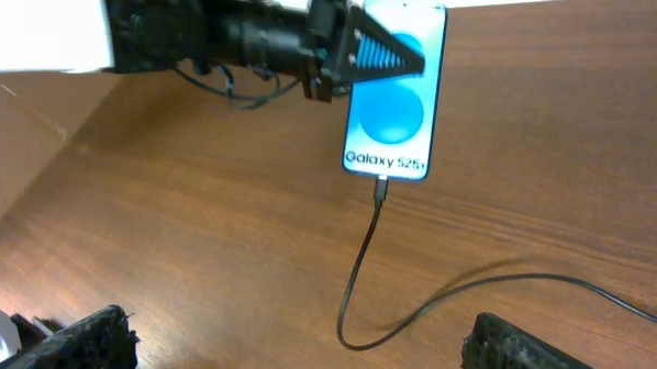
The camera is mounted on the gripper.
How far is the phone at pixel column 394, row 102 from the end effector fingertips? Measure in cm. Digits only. 26.0
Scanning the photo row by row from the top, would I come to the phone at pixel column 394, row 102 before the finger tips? yes
